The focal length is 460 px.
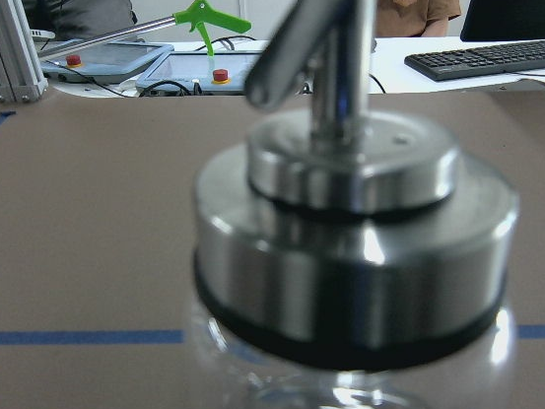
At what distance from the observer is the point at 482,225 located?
0.916 ft

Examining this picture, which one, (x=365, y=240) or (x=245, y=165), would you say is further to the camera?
(x=245, y=165)

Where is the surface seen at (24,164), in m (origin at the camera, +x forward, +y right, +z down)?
(0.467, -0.250, -0.041)

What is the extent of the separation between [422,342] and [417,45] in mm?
1072

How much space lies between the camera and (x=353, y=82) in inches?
8.36

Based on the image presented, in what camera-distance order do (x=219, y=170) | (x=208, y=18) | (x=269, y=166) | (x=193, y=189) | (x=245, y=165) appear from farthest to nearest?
(x=208, y=18) → (x=193, y=189) → (x=219, y=170) → (x=245, y=165) → (x=269, y=166)

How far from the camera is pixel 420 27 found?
144.4 cm

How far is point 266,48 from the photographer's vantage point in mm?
194

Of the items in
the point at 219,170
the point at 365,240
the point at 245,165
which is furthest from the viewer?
the point at 219,170

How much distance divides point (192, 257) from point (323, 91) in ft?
0.559

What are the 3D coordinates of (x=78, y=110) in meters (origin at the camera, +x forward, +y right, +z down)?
(0.581, -0.244, -0.118)

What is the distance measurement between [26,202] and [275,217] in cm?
28.3

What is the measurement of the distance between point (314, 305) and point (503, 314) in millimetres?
147

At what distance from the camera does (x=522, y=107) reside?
54.9 cm

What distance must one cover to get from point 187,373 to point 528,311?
0.696 ft

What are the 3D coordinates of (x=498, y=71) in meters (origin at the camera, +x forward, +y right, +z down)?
(0.949, 0.479, -0.283)

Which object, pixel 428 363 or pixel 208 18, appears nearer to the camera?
pixel 428 363

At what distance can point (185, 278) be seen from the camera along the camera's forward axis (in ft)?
1.050

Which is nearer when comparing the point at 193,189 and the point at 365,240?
the point at 365,240

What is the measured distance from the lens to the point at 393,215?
230 mm

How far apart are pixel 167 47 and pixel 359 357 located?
3.300 ft

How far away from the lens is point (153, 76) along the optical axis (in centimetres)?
91.3

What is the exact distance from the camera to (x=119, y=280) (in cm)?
32.0
